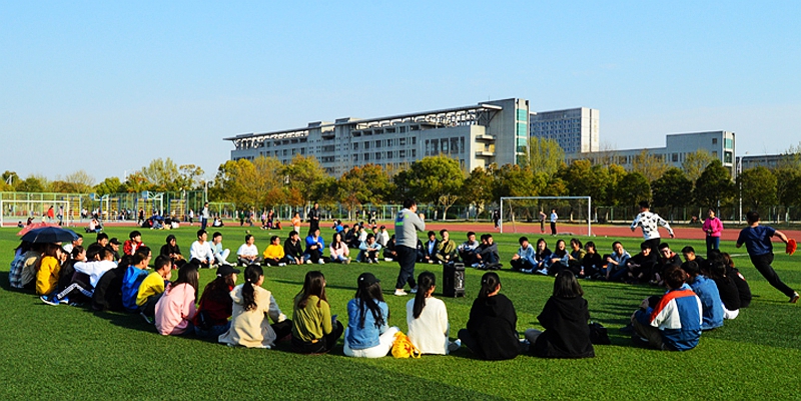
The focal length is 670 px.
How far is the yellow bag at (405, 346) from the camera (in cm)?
759.8
